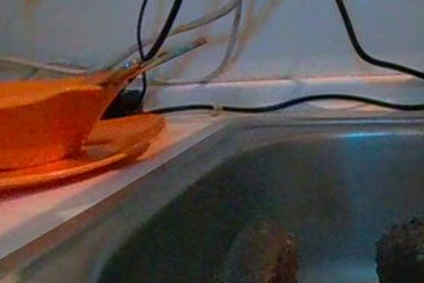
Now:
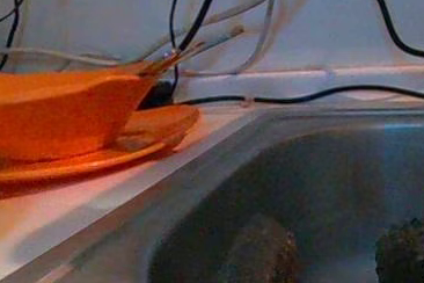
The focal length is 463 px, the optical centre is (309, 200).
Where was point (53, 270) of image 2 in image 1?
[1, 281]
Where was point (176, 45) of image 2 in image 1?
[143, 55]
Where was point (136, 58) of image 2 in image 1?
[103, 67]
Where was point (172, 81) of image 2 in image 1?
[140, 90]
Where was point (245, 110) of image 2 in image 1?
[213, 119]
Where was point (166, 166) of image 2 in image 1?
[129, 175]
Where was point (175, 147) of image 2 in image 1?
[140, 156]
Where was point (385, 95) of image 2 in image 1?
[351, 104]
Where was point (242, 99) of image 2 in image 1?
[211, 108]
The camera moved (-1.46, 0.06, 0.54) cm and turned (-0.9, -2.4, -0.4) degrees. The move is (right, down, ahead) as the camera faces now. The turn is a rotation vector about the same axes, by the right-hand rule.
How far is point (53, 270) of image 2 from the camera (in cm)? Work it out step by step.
In image 1: (1, 281)
Lens distortion: small
Without the rotation = (1, 281) rotated by (0.9, 2.4, 0.4) degrees = (28, 269)
Shift in x = 28 − 53 = -25 px
Pixels from centre = 28 − 309 = -281 px
Depth = (focal length × move right − pixels from centre × move ahead) ÷ shift = (463 × (-1.46) − (-281) × 0.54) ÷ (-25) = (-675.98 − (-151.74)) ÷ (-25) = -524.24 ÷ (-25) = 21.0 cm
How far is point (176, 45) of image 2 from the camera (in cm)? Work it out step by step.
In image 1: (143, 55)
Lens distortion: small
Without the rotation = (143, 55) rotated by (0.9, 2.4, 0.4) degrees = (165, 48)
Shift in x = 165 − 176 = -11 px
Pixels from centre = 165 − 309 = -144 px
Depth = (focal length × move right − pixels from centre × move ahead) ÷ shift = (463 × (-1.46) − (-144) × 0.54) ÷ (-11) = (-675.98 − (-77.76)) ÷ (-11) = -598.22 ÷ (-11) = 54.4 cm
